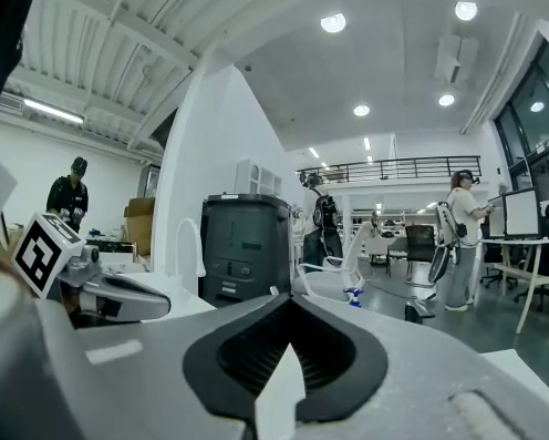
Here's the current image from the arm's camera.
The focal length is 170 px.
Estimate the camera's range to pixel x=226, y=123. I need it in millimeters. Somewhere near 2310 mm.
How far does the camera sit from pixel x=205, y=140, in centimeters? About 111.7 cm from the camera.
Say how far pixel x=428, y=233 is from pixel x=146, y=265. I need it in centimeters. Close to 340.1 cm.
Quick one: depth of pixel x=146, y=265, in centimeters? 107.7 cm.
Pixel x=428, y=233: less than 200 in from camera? yes
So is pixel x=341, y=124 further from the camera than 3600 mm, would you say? yes
